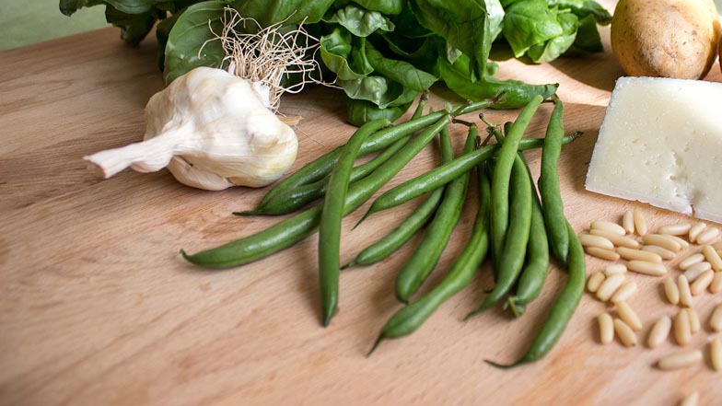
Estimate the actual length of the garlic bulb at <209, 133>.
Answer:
3 inches
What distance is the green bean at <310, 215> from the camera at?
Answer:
15 inches
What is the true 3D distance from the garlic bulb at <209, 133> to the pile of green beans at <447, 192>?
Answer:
4 inches
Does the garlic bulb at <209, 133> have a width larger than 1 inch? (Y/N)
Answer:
Y
